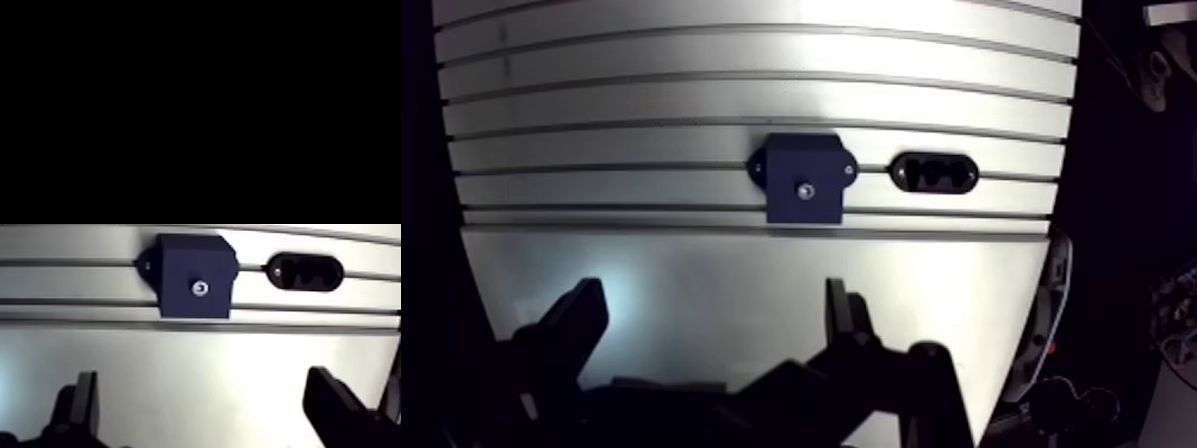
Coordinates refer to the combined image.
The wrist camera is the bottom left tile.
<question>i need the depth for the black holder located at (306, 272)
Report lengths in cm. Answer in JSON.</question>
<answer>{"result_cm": 49.5}</answer>
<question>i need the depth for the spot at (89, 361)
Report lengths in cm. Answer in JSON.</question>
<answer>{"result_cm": 52.6}</answer>
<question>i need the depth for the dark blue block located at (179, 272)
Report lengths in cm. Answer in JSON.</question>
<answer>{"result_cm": 43.0}</answer>
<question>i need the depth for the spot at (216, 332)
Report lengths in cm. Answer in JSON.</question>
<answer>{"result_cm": 53.7}</answer>
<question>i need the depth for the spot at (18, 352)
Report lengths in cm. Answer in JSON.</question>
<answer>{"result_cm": 50.5}</answer>
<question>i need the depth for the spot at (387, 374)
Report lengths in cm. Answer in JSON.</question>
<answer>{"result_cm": 60.7}</answer>
